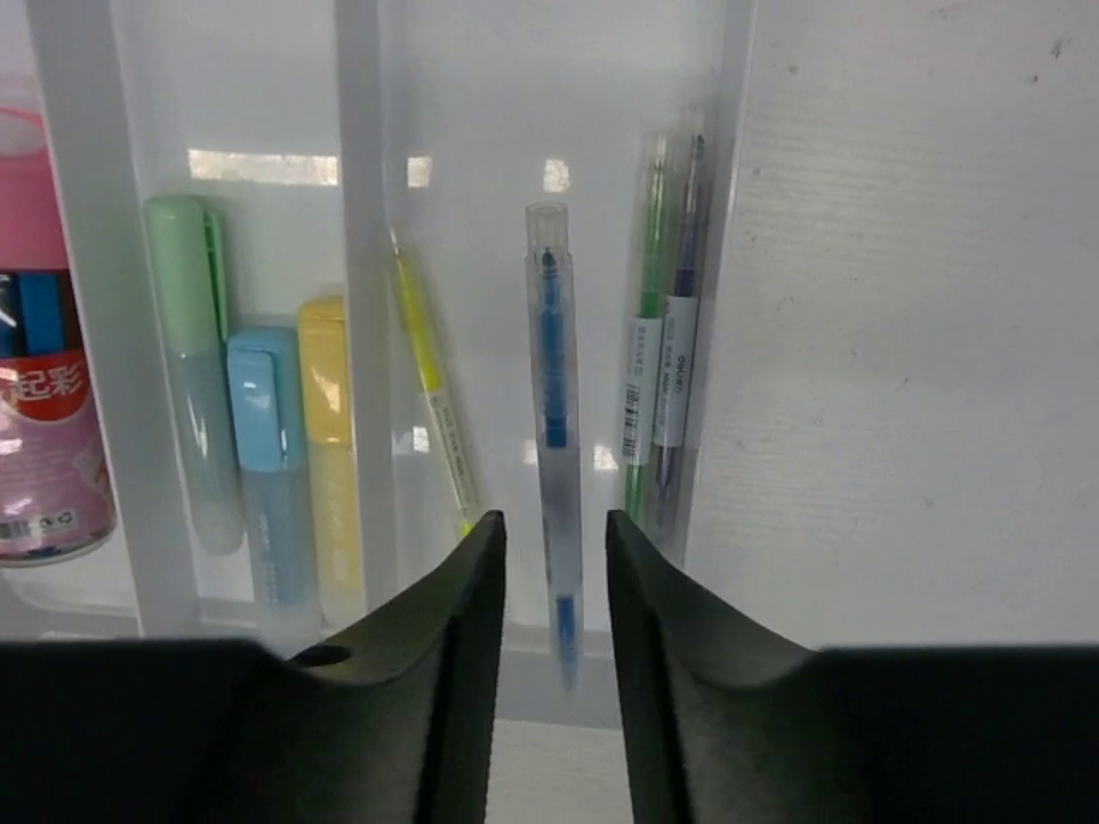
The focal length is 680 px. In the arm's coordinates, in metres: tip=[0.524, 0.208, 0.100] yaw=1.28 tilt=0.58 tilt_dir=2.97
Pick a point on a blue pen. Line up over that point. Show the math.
Blue pen: at (265, 373)
Spot straight below the gripper: (578, 408)
Offset right in the image ≈ -0.097 m
Offset up in the image ≈ 0.014 m
Image right, in the arm's axes = (cos(yaw), sin(yaw)) = (cos(1.28), sin(1.28)) = (0.287, 0.958)
Image up, in the arm's axes = (-sin(yaw), cos(yaw)) = (-0.958, 0.287)
Move = offset right × image right + offset up × image up = -0.097 × (0.287, 0.958) + 0.014 × (-0.958, 0.287) = (-0.041, -0.089) m
New position = tip + move = (0.524, 0.208) + (-0.041, -0.089) = (0.483, 0.119) m
Length of the move = √((-0.041)² + (-0.089)²) = 0.098 m
Lined up before moving (within 0.02 m)? 0.098 ≥ 0.02, so no
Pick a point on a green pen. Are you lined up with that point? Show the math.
Green pen: at (658, 215)
Spot straight below the gripper: (578, 408)
Offset right in the image ≈ 0.024 m
Offset up in the image ≈ 0.060 m
Image right, in the arm's axes = (cos(yaw), sin(yaw)) = (cos(1.28), sin(1.28)) = (0.287, 0.958)
Image up, in the arm's axes = (-sin(yaw), cos(yaw)) = (-0.958, 0.287)
Move = offset right × image right + offset up × image up = 0.024 × (0.287, 0.958) + 0.060 × (-0.958, 0.287) = (-0.051, 0.040) m
New position = tip + move = (0.524, 0.208) + (-0.051, 0.040) = (0.473, 0.248) m
Length of the move = √((-0.051)² + 0.040²) = 0.065 m
Lined up (within 0.02 m)? 0.065 ≥ 0.02, so no
